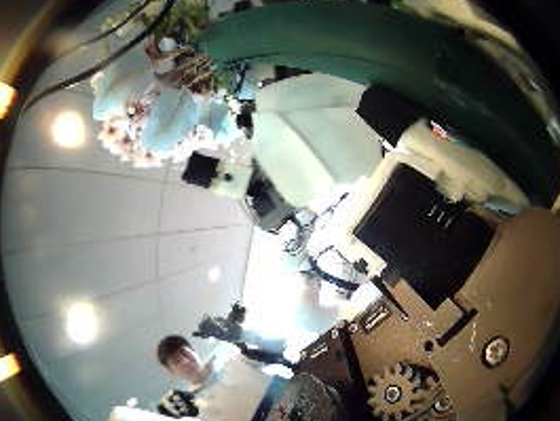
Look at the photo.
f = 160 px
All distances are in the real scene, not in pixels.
spatial distance the point at (189, 278) to the point at (225, 244)	0.82 m
measured depth of the point at (197, 225)	1.98 m
the point at (208, 208)–the point at (239, 221) distance	0.81 m
